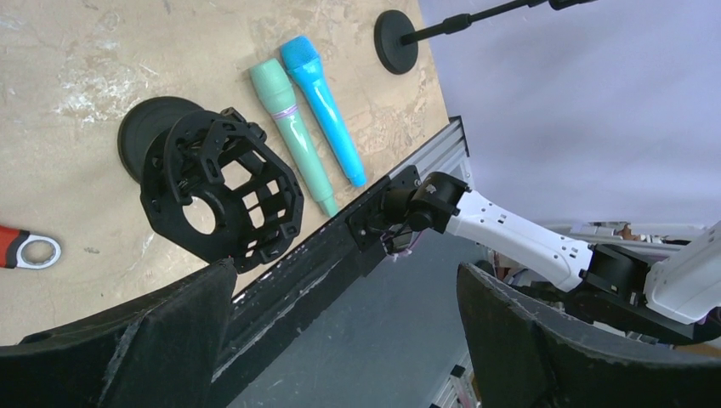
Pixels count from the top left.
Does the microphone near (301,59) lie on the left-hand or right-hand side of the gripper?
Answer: left
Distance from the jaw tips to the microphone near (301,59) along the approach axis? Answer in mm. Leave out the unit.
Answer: 382
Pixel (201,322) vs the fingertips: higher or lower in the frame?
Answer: lower
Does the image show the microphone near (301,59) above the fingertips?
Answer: yes
